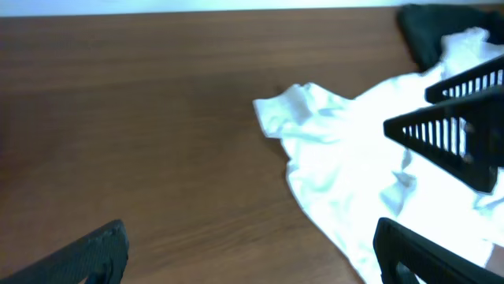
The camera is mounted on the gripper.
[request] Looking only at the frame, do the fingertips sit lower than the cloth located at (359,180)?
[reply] yes
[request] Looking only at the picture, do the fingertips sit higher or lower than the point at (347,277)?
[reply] higher
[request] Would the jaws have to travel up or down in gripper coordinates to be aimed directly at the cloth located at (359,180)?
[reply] down
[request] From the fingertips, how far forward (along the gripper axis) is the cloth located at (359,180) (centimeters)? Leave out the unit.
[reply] 26.1
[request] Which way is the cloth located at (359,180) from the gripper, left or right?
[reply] right
